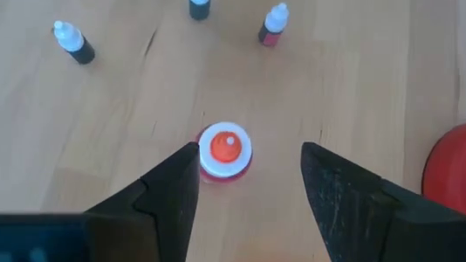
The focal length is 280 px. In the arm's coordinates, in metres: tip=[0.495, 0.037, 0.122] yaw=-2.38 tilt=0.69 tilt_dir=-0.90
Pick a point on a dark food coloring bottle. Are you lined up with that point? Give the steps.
Dark food coloring bottle: at (72, 40)
Where the gripper would land if lowered straight down: (223, 186)
Offset right in the image ≈ -0.118 m
Offset up in the image ≈ 0.103 m
Image right, in the arm's axes = (cos(yaw), sin(yaw)) = (cos(-2.38), sin(-2.38)) = (-0.724, -0.690)
Image up, in the arm's axes = (-sin(yaw), cos(yaw)) = (0.690, -0.724)
Move = offset right · image right + offset up · image up = -0.118 · (-0.724, -0.690) + 0.103 · (0.690, -0.724) = (0.157, 0.007) m
Target = tip + move = (0.495, 0.037) + (0.157, 0.007) = (0.652, 0.044) m
Length of the move = √(0.157² + 0.007²) = 0.157 m
Lined up (within 0.02 m)? 0.157 ≥ 0.02, so no
